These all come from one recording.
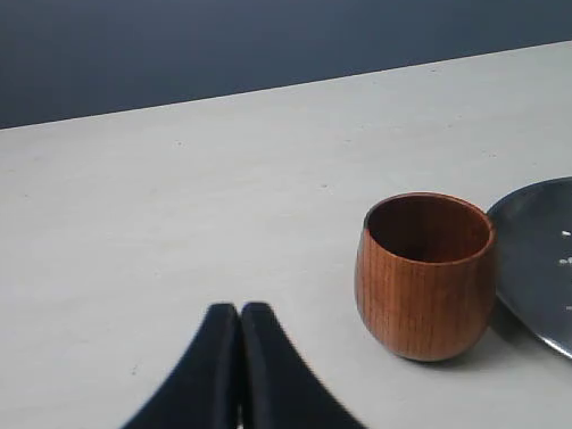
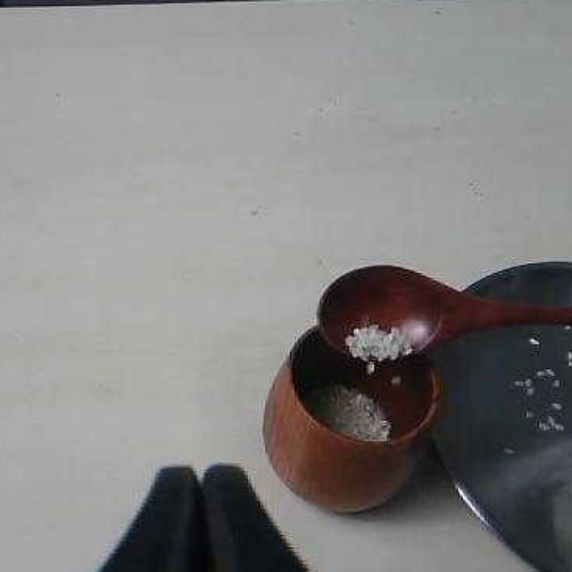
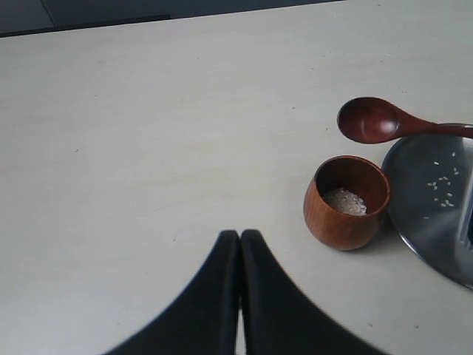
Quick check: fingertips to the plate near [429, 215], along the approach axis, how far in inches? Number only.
9.7
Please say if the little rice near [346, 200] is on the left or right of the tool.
right
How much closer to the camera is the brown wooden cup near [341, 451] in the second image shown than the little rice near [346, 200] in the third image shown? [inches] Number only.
2.5
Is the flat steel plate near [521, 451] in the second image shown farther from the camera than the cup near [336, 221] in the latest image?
yes
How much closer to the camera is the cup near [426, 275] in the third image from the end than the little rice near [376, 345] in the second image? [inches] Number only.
2.1
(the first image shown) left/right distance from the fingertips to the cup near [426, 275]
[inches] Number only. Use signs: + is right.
3.8
